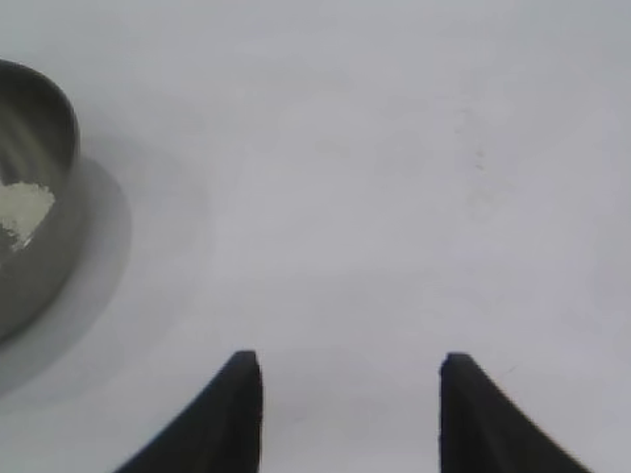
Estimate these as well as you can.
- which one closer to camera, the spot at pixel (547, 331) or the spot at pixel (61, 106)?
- The spot at pixel (547, 331).
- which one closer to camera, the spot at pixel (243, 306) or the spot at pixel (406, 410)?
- The spot at pixel (406, 410).
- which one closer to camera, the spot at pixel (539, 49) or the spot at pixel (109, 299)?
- The spot at pixel (109, 299).
